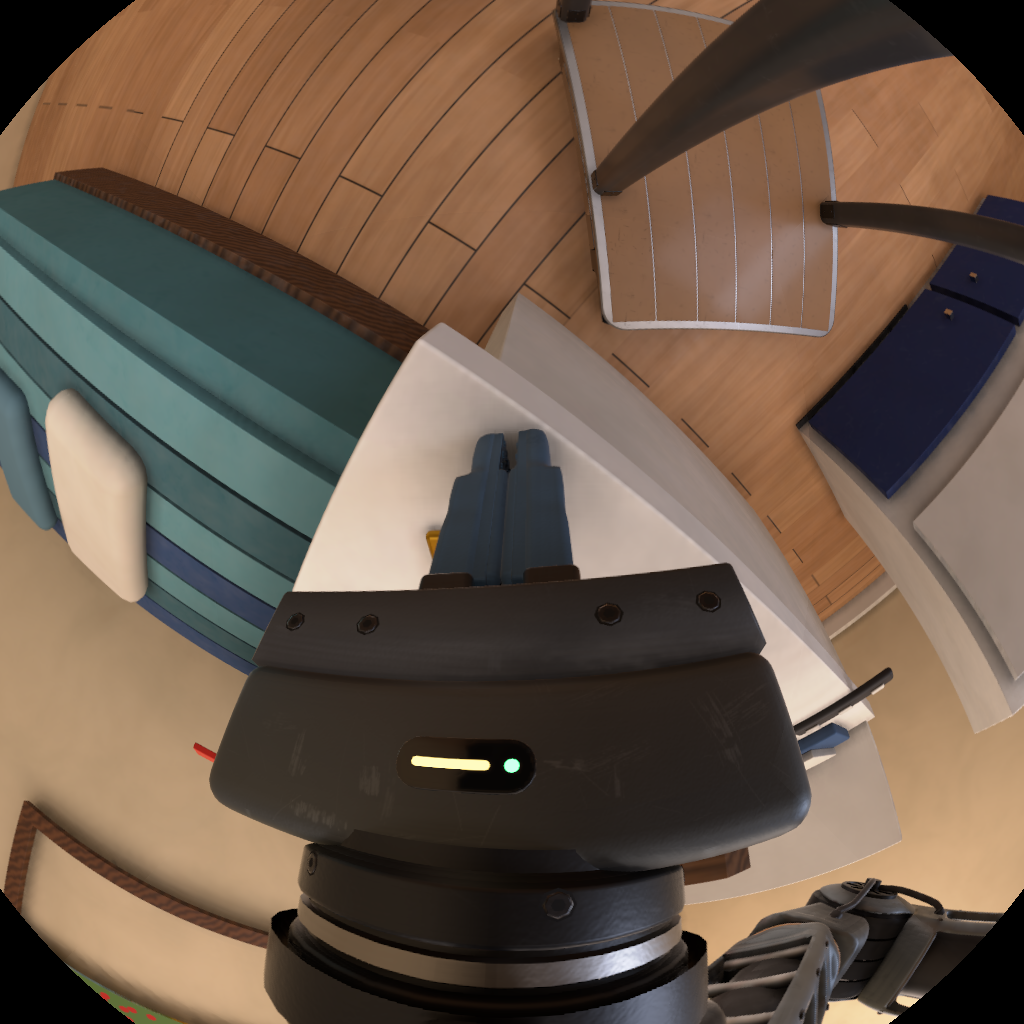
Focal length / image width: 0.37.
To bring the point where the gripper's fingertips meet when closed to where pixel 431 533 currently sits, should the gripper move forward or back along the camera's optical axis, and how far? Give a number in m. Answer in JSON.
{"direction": "forward", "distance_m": 0.020}

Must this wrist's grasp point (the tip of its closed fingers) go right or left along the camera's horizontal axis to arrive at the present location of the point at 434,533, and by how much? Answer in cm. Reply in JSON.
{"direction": "left", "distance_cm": 3.7}

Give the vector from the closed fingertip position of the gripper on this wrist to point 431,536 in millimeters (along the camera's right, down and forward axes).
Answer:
(-38, 31, 19)

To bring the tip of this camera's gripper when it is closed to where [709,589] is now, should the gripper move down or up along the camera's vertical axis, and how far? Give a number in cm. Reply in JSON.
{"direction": "down", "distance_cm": 3.4}

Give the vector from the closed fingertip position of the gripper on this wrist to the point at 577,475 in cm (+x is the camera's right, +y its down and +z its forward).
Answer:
(2.5, 0.5, 0.3)

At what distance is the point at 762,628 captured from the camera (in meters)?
0.222

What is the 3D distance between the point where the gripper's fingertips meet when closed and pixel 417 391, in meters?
0.048

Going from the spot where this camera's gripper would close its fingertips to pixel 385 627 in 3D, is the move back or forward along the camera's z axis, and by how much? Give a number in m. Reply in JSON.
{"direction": "back", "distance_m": 0.088}

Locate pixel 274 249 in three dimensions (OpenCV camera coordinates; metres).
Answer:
(-0.511, -0.565, 0.575)

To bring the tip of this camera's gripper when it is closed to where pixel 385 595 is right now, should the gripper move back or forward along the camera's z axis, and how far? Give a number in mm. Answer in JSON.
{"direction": "back", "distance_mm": 81}

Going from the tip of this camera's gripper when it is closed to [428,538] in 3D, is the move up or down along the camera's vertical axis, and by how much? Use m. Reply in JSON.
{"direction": "down", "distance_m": 0.032}

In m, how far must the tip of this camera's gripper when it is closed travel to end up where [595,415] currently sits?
0.181

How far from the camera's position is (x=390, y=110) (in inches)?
18.52

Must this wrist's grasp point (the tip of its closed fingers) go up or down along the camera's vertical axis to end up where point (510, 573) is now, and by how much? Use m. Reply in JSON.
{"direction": "down", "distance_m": 0.034}

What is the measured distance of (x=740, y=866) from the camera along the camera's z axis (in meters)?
0.282

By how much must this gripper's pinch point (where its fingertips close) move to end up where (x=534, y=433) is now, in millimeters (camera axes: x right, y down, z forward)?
(7, -9, -14)

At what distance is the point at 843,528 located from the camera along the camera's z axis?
43.79 inches
